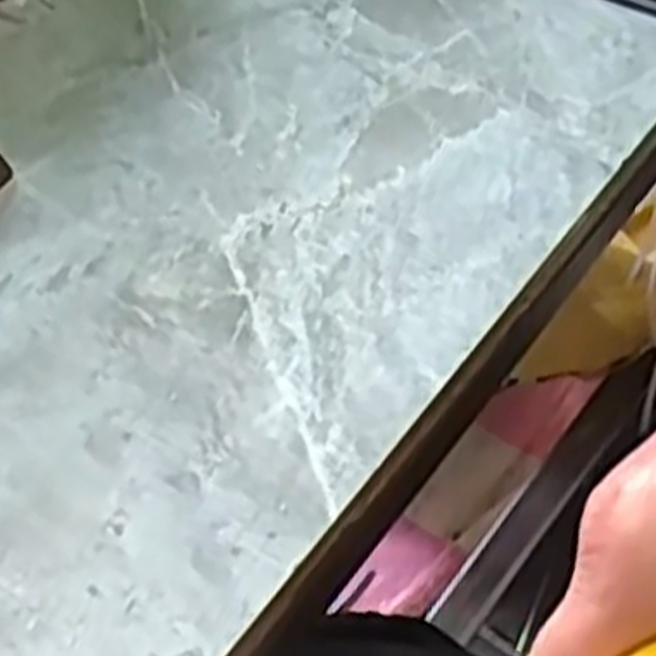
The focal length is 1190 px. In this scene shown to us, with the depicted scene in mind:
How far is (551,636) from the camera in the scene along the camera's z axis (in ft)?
0.771

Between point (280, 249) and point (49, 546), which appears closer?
point (49, 546)

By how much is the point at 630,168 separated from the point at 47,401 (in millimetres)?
226

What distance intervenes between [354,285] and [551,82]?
0.129 m

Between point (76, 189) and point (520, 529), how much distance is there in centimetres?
70.1

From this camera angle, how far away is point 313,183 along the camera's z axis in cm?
41.9

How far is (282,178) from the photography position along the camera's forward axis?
42.0cm

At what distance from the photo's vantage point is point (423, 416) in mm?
376

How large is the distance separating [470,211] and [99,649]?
192 millimetres

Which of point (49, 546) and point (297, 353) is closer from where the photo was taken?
point (49, 546)

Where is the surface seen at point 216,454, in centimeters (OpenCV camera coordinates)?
(-3.3, 3.7, 35.3)

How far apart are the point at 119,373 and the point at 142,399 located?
0.012 m

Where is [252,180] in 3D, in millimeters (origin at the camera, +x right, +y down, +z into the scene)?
(-27, -52, 418)

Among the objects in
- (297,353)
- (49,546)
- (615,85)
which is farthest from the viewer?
(615,85)

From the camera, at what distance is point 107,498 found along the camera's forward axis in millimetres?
343

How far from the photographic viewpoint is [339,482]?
1.149 feet

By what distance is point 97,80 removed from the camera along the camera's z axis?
1.462 feet

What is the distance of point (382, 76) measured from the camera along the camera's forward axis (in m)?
0.455

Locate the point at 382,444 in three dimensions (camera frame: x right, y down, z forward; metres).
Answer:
(0.016, 0.034, 0.357)

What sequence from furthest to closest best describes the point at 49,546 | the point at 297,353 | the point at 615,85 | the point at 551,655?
1. the point at 615,85
2. the point at 297,353
3. the point at 49,546
4. the point at 551,655

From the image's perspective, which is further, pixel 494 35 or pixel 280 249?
pixel 494 35

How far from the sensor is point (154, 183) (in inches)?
16.41

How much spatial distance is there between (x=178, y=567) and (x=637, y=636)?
14.4 cm
